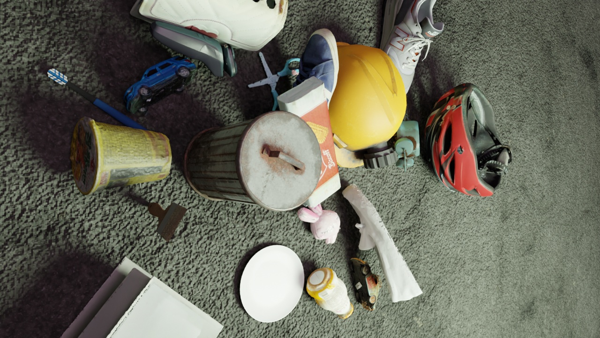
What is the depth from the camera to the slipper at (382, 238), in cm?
84.7
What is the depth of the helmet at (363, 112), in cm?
82.9
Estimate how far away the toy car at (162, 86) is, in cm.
63.0
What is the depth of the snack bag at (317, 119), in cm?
71.0
